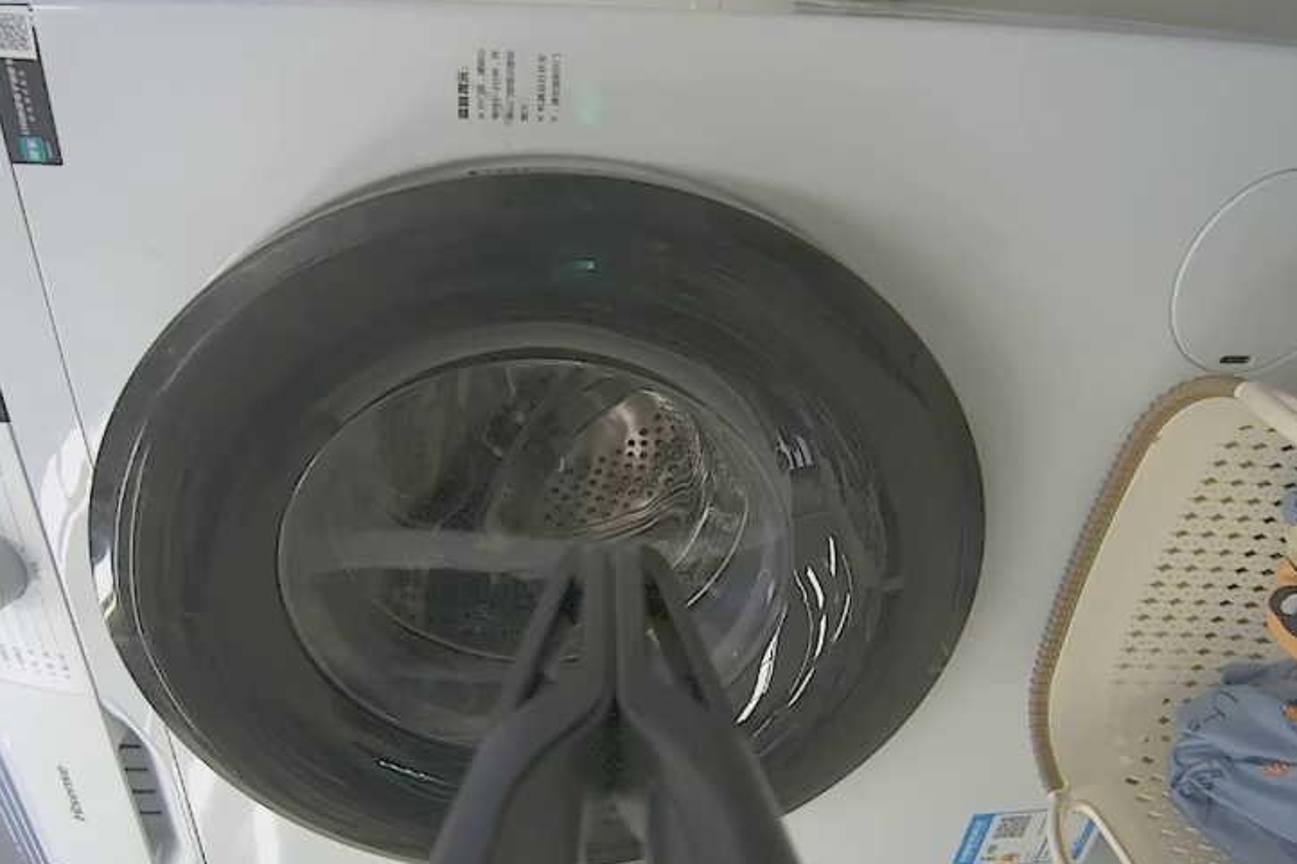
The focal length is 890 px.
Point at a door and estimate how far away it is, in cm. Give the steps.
Pixel: (191, 498)
Opposite edges: (108, 563), (970, 436)
Span in the image = √((970 − 108)² + (563 − 436)²) = 871 px
True span ≈ 42.7 cm
Depth = focal length × true span ÷ span in the image = 890 × 42.7 ÷ 871 = 43.6 cm
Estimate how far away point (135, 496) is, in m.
0.420
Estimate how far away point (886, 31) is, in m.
0.381
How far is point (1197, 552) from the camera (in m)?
0.500
